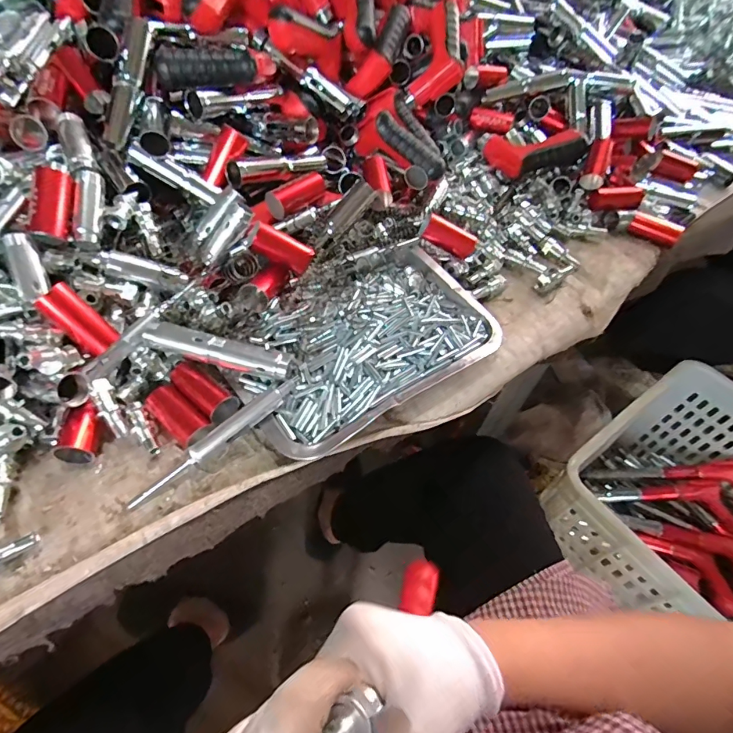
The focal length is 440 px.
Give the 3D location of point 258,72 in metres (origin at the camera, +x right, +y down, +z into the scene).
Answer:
(-0.119, -0.323, 0.486)

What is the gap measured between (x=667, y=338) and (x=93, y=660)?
1325 mm

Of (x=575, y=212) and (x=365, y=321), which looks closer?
(x=365, y=321)

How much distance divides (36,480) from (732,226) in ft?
3.131

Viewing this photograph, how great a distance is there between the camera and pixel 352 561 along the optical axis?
89.6 centimetres

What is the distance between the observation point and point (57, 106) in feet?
1.411

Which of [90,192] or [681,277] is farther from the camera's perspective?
[681,277]

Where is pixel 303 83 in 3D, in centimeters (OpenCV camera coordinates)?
(-7.7, -34.5, 54.2)

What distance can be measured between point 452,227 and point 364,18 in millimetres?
306

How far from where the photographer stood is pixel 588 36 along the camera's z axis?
2.253ft

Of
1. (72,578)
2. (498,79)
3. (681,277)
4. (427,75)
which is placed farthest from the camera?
(681,277)

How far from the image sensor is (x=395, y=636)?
25.5 centimetres

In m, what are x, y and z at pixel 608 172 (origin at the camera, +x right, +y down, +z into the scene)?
(0.341, -0.272, 0.623)

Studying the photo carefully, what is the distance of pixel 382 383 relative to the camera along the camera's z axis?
402 mm

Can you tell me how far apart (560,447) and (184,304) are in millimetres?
786

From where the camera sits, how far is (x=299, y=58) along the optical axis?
1.766 ft

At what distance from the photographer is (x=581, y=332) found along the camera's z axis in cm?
51.4

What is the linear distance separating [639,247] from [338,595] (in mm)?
777

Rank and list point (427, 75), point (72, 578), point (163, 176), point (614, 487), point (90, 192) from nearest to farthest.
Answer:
point (72, 578) < point (90, 192) < point (163, 176) < point (427, 75) < point (614, 487)

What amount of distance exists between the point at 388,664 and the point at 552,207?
1.880 feet

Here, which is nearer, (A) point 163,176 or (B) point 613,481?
(A) point 163,176

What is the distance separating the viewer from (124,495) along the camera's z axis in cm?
35.8

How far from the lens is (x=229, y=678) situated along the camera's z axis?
2.517ft
